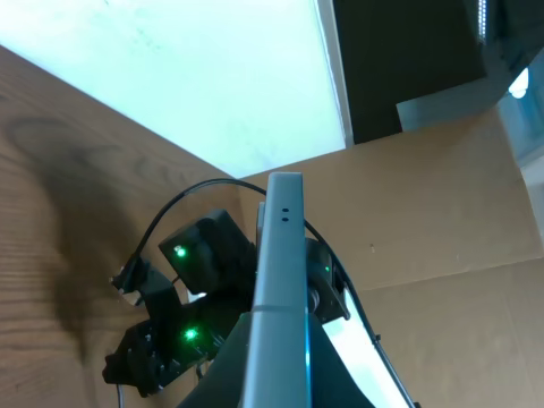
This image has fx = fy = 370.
Is the point at (339, 132) set back farther from the camera than the point at (234, 44)? Reply YES or NO. YES.
Is the camera closer to the point at (120, 161) than to the point at (124, 312)? Reply YES or NO. NO.
How far off is the point at (93, 273) from whoever took this picture in cm? 48.4 centimeters.
Find out if the point at (334, 51) is farther than 90 centimeters from the camera
Reply YES or NO. NO.
Please report the distance between the lens and the point at (218, 323). Give it in cm. 33.3 centimeters.
I need the actual distance from the point at (234, 44) to the point at (120, 161), not the on-screen one. Give it in cm. 26.1 centimeters.
